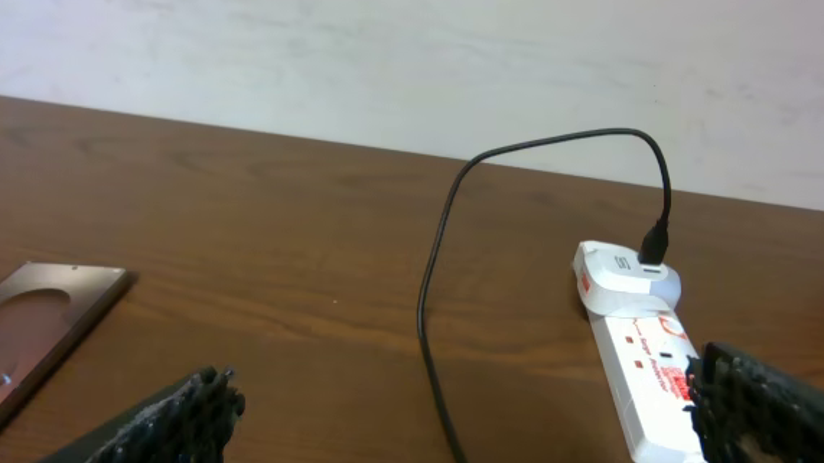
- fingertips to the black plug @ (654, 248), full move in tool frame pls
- 15.2 cm right; 8.6 cm down; 23.6 cm forward
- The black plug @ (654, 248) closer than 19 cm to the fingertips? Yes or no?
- no
